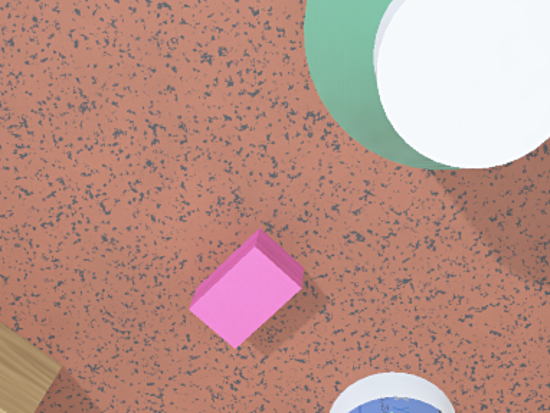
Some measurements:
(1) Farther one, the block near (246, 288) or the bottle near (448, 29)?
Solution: The block
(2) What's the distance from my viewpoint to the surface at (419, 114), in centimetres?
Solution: About 12.0 cm
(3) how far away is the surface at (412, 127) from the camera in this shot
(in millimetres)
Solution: About 121 mm
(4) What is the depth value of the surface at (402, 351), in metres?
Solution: About 0.275 m
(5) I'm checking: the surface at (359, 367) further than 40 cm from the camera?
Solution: No
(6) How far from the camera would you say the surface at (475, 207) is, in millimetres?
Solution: About 255 mm
